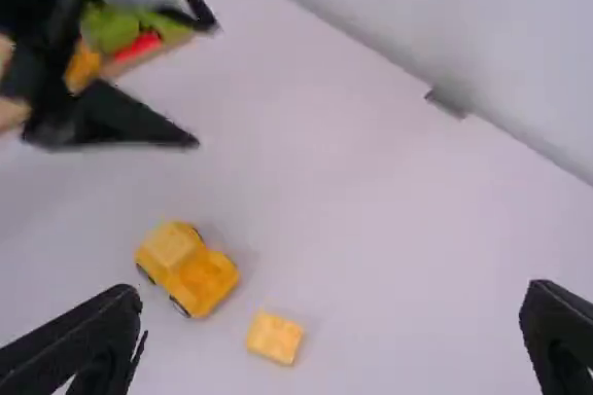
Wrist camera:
### Would you say the small yellow block @ (273,337) is wider than 8 centimeters? (Y/N)
N

### Find the distance between the small yellow block @ (273,337) and the camera. Use cm. Leave out the unit.
34.7

